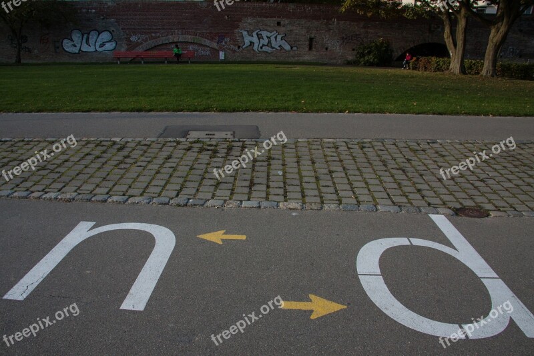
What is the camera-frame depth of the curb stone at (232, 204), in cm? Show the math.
Edge pixels: (225, 203), (241, 204)
Actual span across the view ≈ 21.7 cm
Span in pixels = √((241 - 225)² + (204 - 203)²) = 16 px
Focal length ≈ 410 px
Depth = focal length × actual span / span in pixels = 410 × 21.7 / 16 = 556.1 cm
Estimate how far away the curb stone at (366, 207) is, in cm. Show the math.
Edge pixels: (359, 207), (376, 207)
Actual span across the view ≈ 22.3 cm
Span in pixels = 376 - 359 = 17 px
Depth = focal length × actual span / span in pixels = 410 × 22.3 / 17 = 537.8 cm
